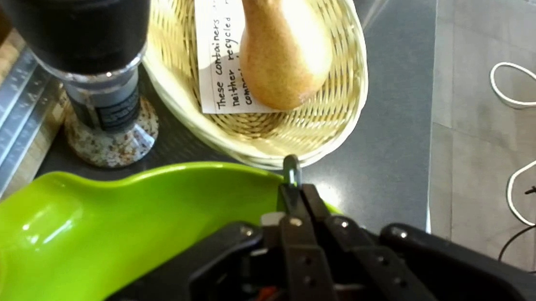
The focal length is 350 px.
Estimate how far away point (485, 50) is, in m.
1.70
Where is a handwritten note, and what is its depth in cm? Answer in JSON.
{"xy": [228, 98], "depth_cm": 26.9}
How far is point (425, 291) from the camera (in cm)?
8.5
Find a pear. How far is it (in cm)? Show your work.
Pixel: (286, 45)
Endpoints: (240, 54), (332, 54)
Apparent size = 332 − 240 = 92 px
Physical size ≈ 6.1 cm
Depth = focal length × physical size ÷ apparent size = 350 × 6.1 ÷ 92 = 23.2 cm
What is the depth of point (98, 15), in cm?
11.8
